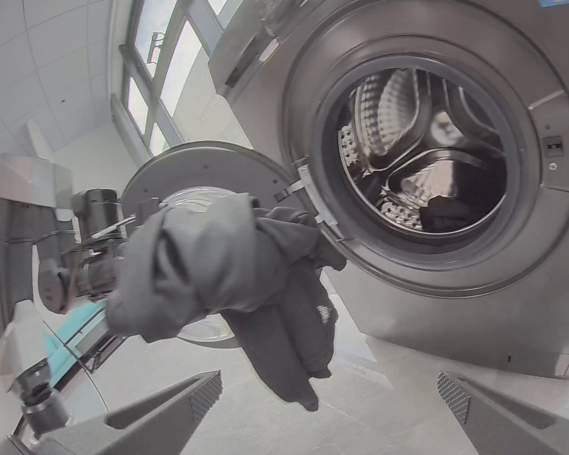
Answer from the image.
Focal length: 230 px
The front-to-back separation from the point at [509, 131] back to the point at [402, 421] is 189 mm.
Along the camera's viewing axis, the point at [178, 98] is 2104 mm out.
The range from the camera to the point at [288, 156] is 453 mm.
The estimated distance from the point at [453, 169] to the point at [288, 156] is 396 mm.
The segment joining the point at [501, 304] and the point at [509, 131] has a length of 264 mm.
Comparing the point at [445, 158] with the point at [501, 304], the nearer to the camera is the point at [501, 304].
Measured point to point, the point at [445, 158] and the point at [402, 421] are 624 mm apart.
